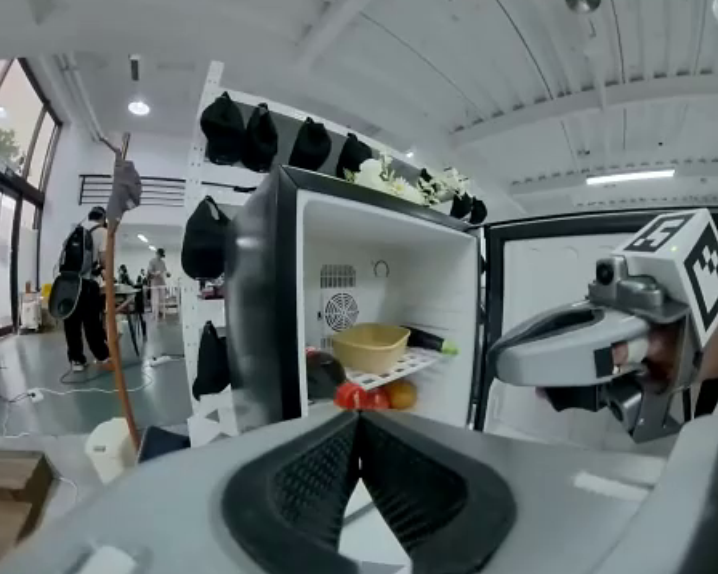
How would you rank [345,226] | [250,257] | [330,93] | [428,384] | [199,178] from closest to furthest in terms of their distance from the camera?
[250,257] < [345,226] < [428,384] < [199,178] < [330,93]

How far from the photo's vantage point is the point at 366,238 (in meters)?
0.445

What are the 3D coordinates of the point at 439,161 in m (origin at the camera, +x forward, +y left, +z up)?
(2.641, -0.965, 1.510)

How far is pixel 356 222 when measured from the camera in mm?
320

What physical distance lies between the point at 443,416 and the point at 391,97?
260.6 cm

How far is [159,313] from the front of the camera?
3.457 metres

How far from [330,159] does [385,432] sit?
1.260 meters

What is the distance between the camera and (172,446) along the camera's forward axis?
42.1cm

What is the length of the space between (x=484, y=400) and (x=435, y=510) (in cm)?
46.6

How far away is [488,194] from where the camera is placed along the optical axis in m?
3.519

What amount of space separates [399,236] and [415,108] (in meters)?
2.554

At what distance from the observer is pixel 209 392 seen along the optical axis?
674 millimetres

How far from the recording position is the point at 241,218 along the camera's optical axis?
1.013 ft

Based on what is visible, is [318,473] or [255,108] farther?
[255,108]

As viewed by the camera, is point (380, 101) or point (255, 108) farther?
point (380, 101)

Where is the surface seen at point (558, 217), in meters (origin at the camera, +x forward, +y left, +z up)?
(0.320, -0.322, 0.115)

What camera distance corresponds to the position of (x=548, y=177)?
3.171 meters

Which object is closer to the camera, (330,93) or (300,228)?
(300,228)

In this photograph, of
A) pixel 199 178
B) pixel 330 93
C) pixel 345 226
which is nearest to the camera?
pixel 345 226

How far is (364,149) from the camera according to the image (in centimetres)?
104.2

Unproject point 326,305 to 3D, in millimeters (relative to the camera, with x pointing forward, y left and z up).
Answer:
(480, 66, -37)

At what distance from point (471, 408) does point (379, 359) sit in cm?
27.2

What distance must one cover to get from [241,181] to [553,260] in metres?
1.055
